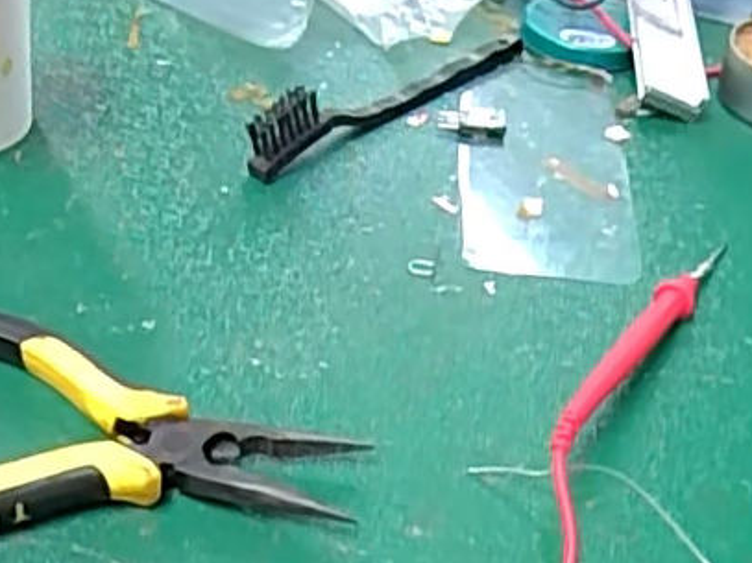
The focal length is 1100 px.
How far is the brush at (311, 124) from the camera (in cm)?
49.1
